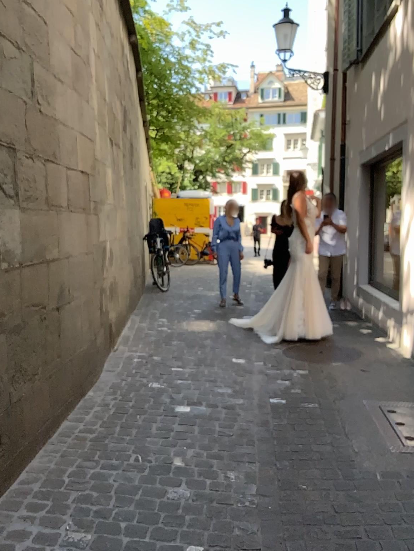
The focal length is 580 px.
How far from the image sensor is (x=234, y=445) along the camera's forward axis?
10.8 ft

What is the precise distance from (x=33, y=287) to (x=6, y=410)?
70 cm

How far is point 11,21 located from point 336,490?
9.27ft

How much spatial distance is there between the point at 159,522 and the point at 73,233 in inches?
82.0

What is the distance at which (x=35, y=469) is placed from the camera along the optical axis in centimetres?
291

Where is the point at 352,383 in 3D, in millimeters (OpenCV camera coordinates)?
(1105, 821, 4469)

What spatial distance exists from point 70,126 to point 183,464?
234 cm

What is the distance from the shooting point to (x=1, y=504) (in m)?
2.57

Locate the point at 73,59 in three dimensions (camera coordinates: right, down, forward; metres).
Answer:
(-0.97, -1.56, 4.09)

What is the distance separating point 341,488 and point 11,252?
1.96 metres

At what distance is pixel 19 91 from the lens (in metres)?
2.97

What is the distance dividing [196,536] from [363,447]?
125cm

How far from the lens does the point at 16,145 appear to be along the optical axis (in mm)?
2922

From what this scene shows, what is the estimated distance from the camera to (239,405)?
3986 millimetres

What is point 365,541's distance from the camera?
2380 mm

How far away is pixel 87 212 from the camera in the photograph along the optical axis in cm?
430

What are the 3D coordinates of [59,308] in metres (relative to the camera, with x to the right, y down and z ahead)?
(-0.92, 0.21, 3.62)

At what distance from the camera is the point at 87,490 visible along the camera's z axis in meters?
2.72
